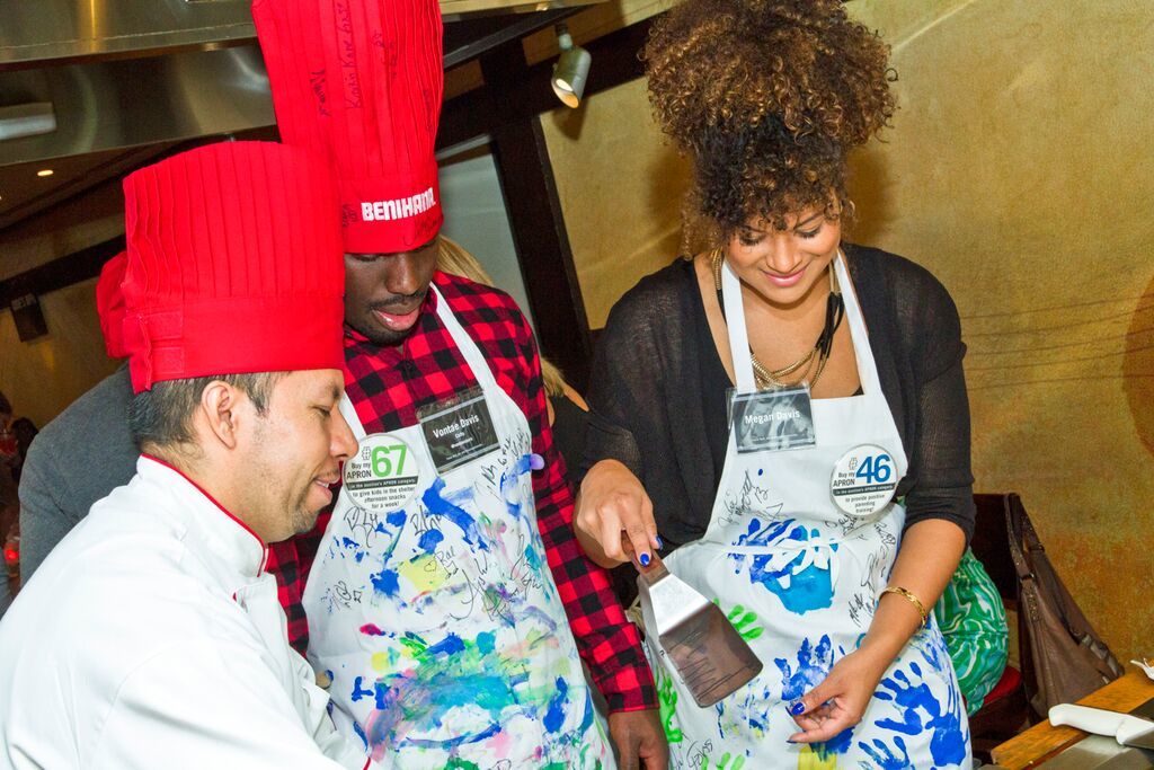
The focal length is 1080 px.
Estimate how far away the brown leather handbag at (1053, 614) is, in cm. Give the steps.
Opposite edges: (1006, 499), (1117, 678)
Actual size ~ 37.2 cm
Apparent size = sqrt((1117 - 1006)**2 + (678 - 499)**2) = 211 px
Depth = focal length * actual size / apparent size = 1080 * 37.2 / 211 = 190.4 cm
